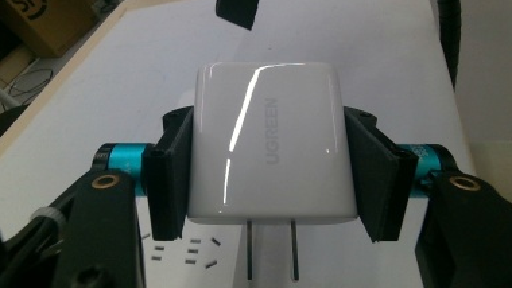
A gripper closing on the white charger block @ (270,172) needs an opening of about five centimetres.
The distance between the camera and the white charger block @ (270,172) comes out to nine centimetres.
